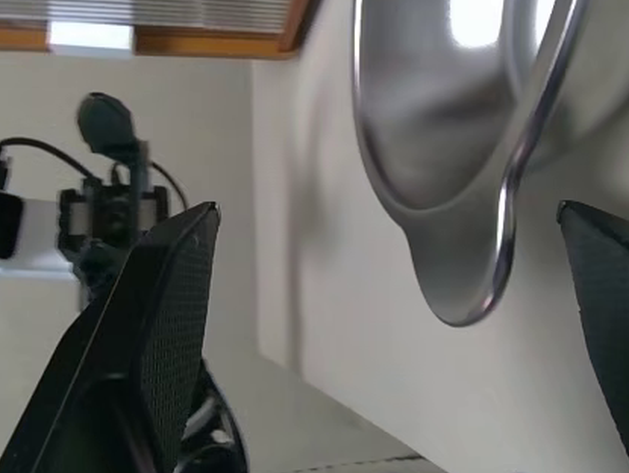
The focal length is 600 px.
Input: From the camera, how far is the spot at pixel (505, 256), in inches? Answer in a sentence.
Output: The distance between the lens and the spot at pixel (505, 256) is 4.2 inches.
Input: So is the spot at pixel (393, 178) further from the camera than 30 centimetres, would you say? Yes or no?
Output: No.
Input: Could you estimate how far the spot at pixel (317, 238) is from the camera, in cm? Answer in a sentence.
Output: The spot at pixel (317, 238) is at a depth of 43.6 centimetres.
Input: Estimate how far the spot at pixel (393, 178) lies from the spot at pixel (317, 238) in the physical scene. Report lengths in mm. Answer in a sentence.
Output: The vector from the spot at pixel (317, 238) to the spot at pixel (393, 178) has a length of 269 millimetres.
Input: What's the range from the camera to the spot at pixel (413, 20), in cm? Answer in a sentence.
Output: Along the camera's viewing axis, the spot at pixel (413, 20) is 18.6 centimetres out.
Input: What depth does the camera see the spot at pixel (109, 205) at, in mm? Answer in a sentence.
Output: The range from the camera to the spot at pixel (109, 205) is 321 millimetres.
